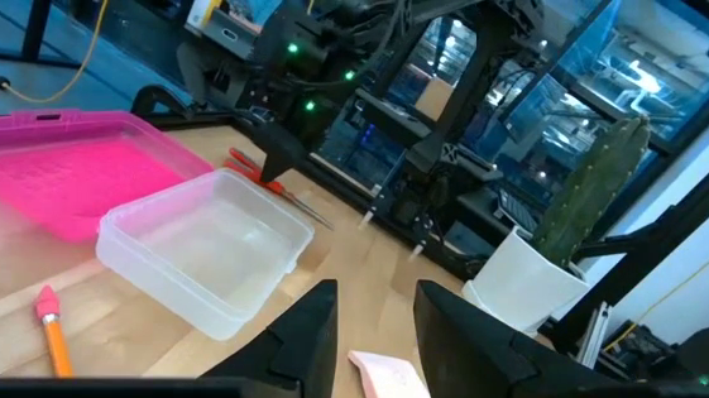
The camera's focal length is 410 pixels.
Question: If the arm slides the orange pencil seen at x=47, y=305 to the left in the image, does that move it away from or toward the pink eraser seen at x=398, y=397?
Answer: Away from.

Question: Reading the photo row by row from the bottom, which of the orange pencil seen at x=47, y=305 or the pink eraser seen at x=398, y=397 would you reach first?
Answer: The pink eraser.

Question: To separate the pink eraser seen at x=398, y=397 from the orange pencil seen at x=47, y=305 by inserting the gripper between them, on which side of the orange pencil seen at x=47, y=305 does it enter in the image, left or right?
Answer: Right.

